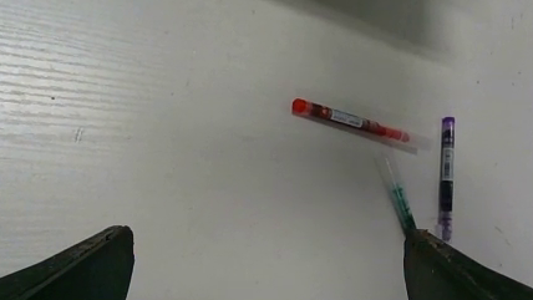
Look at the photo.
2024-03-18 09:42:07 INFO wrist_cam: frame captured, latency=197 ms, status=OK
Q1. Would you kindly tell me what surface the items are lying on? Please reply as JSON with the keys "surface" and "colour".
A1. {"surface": "flat, tabletop-like surface", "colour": "whitish grey"}

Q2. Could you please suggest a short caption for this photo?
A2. Colourful pen-like tubes near a gripper

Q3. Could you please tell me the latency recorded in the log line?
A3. 197 ms

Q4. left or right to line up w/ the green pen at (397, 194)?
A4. right

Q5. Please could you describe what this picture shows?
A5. Slim pen-like tubes in red, green and purple lie on a pale surface, with two dark gripper fingers reaching in from the bottom corners.

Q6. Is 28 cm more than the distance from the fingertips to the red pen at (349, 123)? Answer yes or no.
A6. Yes

